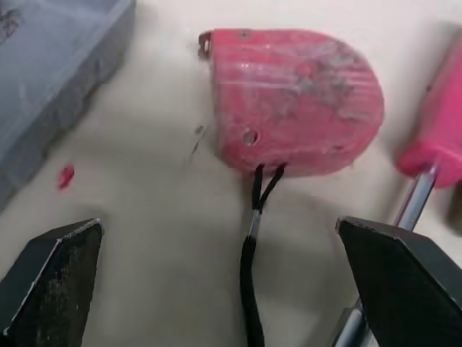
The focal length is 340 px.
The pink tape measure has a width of 6.1 centimeters.
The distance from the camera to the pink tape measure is 12.2 centimeters.
